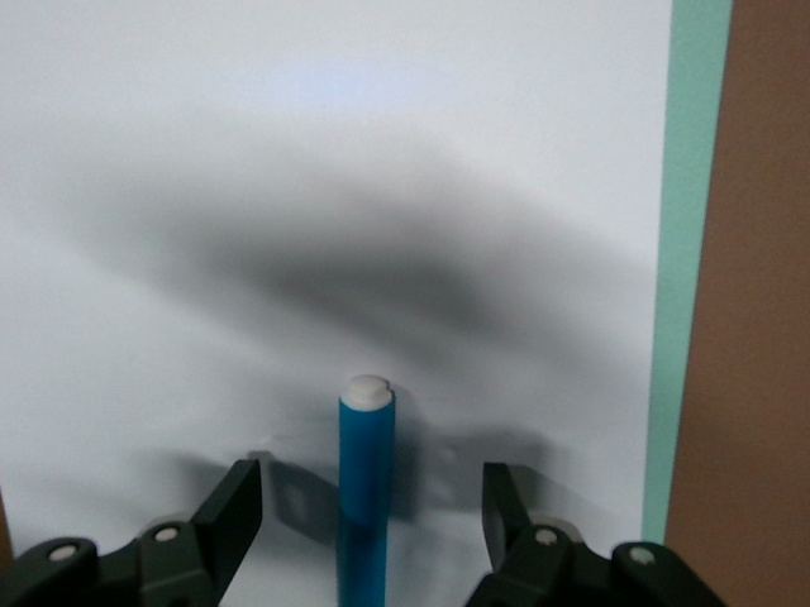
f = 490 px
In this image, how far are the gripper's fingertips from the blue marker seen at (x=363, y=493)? It's 2.0 cm.
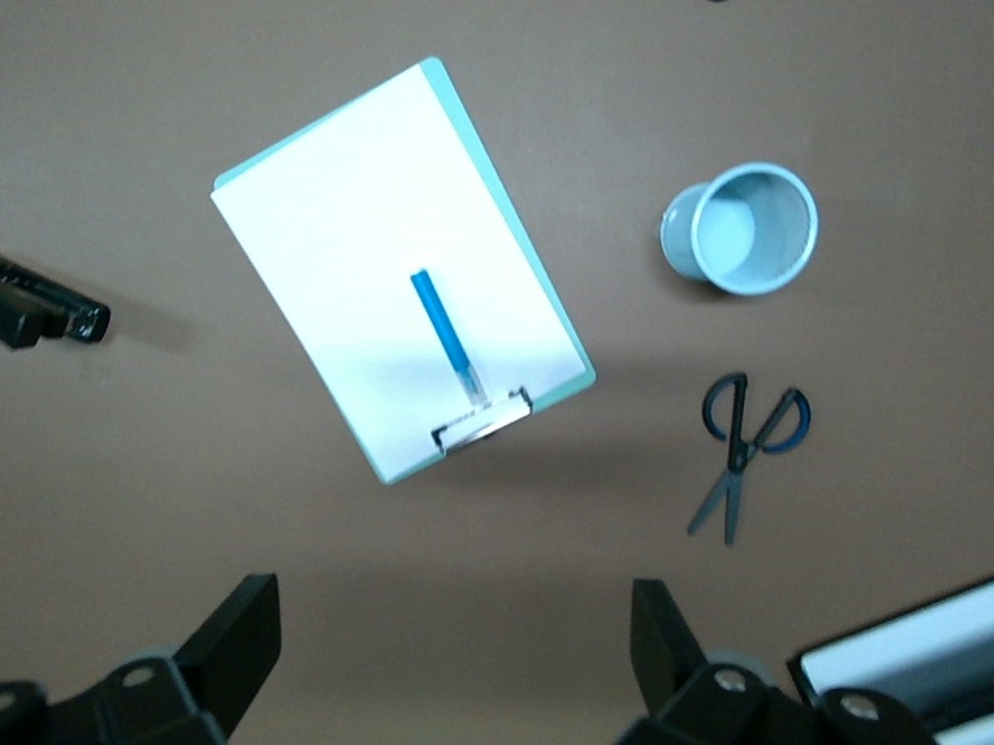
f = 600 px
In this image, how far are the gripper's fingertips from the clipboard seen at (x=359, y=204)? It's 42.3 cm.
